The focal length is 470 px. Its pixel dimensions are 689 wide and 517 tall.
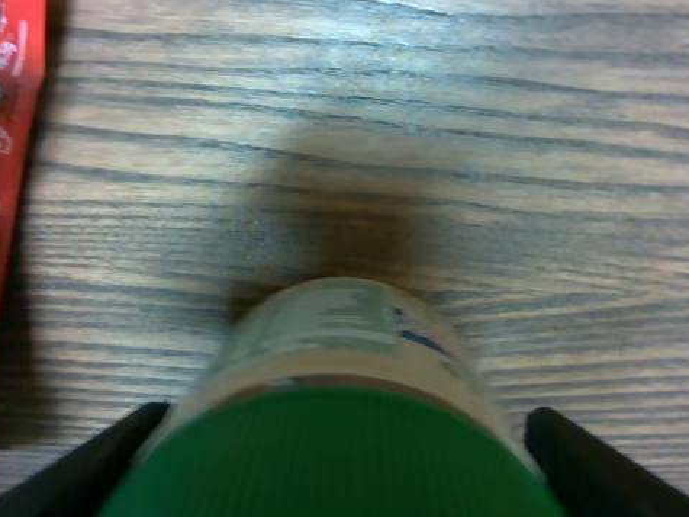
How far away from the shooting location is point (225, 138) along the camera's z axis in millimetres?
113

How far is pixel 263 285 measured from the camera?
12.0 centimetres

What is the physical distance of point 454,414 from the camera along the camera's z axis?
0.068 metres

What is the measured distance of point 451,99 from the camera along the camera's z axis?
11.0 centimetres

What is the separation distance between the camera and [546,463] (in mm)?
84

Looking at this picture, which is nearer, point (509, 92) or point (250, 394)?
point (250, 394)

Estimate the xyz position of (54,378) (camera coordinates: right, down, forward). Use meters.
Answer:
(-0.077, 0.032, 0.126)

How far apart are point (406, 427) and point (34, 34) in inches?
4.40

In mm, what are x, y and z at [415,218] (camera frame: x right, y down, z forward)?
(18, -10, 115)

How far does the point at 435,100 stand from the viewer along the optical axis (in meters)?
0.110

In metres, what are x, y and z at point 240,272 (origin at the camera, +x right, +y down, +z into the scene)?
(-0.026, 0.003, 0.119)

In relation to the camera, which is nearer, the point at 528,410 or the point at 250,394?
the point at 250,394

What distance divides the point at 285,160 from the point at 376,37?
35 millimetres

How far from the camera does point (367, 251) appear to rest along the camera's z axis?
0.117 metres

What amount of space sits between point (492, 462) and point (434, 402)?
1.1cm

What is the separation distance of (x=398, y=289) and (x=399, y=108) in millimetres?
44

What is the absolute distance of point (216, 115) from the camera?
0.368 feet

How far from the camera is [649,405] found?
123 millimetres

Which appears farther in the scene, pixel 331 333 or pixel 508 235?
pixel 508 235

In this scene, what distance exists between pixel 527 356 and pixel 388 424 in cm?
7.2

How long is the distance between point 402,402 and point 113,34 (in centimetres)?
10.4
